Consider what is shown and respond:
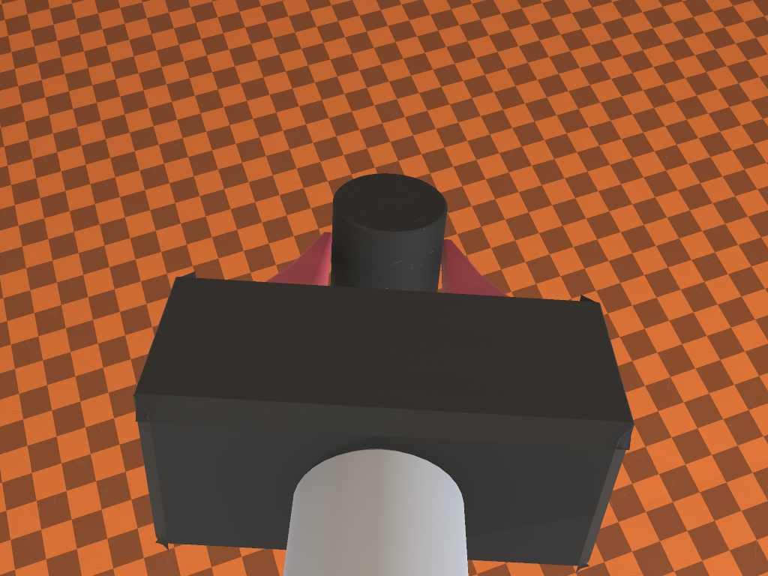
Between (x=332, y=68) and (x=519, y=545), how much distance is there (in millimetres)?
1449

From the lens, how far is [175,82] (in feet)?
5.223

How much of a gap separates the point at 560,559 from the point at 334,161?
1304mm

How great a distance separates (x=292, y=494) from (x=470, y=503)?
0.048 metres

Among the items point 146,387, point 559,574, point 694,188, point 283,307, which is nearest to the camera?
point 146,387

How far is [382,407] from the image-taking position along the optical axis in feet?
0.719

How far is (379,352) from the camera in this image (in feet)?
0.774

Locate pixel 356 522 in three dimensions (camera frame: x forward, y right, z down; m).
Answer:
(0.200, -0.006, 0.054)

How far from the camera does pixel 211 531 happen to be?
243mm

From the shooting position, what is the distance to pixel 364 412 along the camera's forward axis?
21.9 cm

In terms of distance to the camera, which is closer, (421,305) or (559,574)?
(421,305)

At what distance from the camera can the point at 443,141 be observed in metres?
1.529

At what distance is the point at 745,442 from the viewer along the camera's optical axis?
127.9cm

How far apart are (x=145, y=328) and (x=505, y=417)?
3.989 ft

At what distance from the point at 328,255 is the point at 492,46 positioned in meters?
1.407

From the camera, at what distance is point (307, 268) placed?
293 mm

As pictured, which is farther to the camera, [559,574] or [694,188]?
[694,188]

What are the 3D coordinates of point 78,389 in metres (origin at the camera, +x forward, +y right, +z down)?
(1.320, -0.463, 0.154)

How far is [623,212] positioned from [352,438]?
131.8cm

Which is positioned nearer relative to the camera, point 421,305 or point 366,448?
point 366,448

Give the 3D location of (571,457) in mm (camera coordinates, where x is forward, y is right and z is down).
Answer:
(221, 48, 43)

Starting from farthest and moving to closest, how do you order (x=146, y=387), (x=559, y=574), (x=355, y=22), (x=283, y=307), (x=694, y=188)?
(x=355, y=22) → (x=694, y=188) → (x=559, y=574) → (x=283, y=307) → (x=146, y=387)

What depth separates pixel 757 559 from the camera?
1203 mm
